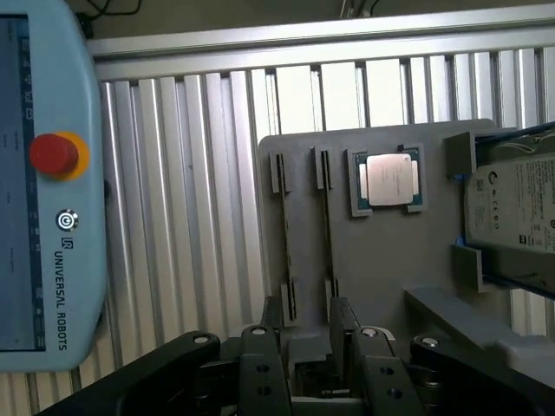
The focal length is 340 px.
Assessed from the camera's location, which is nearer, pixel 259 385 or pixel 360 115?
pixel 259 385

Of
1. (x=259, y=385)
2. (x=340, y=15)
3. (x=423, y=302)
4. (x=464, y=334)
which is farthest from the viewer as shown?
(x=340, y=15)

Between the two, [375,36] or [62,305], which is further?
[375,36]

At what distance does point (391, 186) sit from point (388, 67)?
0.110m

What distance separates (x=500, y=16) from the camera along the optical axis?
0.299 meters

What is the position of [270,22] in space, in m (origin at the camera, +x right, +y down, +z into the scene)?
(-0.021, -0.608, 1.083)

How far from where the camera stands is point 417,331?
0.301 meters

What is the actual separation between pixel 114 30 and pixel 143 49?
39.36 inches

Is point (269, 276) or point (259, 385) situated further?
point (269, 276)

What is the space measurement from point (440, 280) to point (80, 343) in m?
0.305

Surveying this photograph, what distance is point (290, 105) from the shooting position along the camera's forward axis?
30.1 cm

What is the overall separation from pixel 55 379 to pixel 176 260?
6.09 inches

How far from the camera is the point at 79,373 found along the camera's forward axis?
0.309 meters

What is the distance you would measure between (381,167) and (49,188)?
0.263 metres

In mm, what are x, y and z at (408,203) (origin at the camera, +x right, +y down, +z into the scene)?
(110, -7, 286)

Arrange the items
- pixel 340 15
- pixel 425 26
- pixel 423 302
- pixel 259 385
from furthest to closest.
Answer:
1. pixel 340 15
2. pixel 425 26
3. pixel 423 302
4. pixel 259 385

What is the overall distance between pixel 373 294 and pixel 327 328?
0.051 m

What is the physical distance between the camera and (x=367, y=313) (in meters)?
0.300

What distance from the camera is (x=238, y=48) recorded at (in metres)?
0.303

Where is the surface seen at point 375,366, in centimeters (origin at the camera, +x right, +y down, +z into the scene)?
(2.5, 3.9, 8.6)

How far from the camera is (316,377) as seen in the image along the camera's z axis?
24.3 cm

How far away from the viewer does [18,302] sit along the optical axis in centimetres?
26.9

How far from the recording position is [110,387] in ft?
0.257
